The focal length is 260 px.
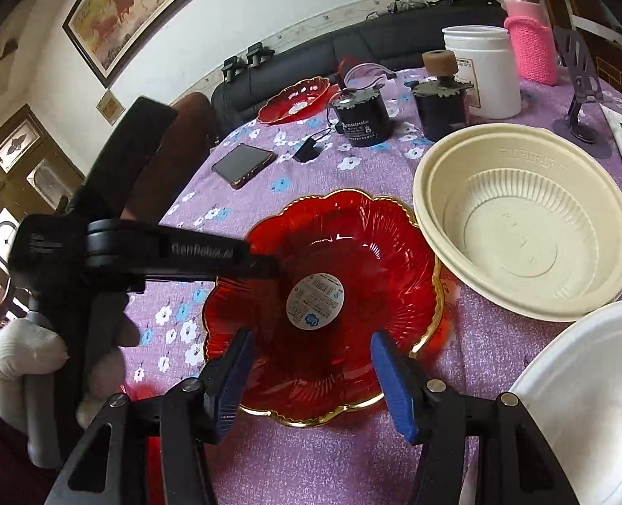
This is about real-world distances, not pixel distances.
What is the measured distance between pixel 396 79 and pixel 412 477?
349 mm

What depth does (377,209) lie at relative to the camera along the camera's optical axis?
171 mm

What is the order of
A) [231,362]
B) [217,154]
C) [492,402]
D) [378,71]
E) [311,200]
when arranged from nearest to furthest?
[492,402] → [231,362] → [311,200] → [378,71] → [217,154]

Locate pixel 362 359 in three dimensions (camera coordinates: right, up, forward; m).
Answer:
(0.029, -0.059, 0.135)

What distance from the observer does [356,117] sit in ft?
0.826

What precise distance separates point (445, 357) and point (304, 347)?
8.6 centimetres

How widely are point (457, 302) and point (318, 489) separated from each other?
0.131 meters

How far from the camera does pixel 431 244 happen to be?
0.112 m

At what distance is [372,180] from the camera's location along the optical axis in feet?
0.758

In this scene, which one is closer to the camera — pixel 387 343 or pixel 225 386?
pixel 225 386

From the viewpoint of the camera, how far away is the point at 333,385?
0.126 meters

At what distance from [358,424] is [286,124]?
447 mm

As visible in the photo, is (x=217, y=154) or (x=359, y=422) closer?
(x=359, y=422)

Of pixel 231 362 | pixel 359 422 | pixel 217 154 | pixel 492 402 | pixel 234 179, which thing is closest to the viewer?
pixel 492 402

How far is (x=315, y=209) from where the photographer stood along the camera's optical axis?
19.8 centimetres

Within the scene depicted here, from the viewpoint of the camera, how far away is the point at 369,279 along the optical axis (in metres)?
0.168

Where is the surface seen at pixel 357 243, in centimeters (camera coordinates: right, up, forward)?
(3.3, 0.7, 18.5)

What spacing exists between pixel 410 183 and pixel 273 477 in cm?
23.7

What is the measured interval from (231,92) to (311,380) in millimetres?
1561

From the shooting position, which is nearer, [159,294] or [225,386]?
[225,386]

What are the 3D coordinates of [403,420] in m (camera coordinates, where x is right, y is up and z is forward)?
(0.029, -0.051, 0.065)

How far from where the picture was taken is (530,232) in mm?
129

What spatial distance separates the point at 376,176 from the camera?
0.232 meters
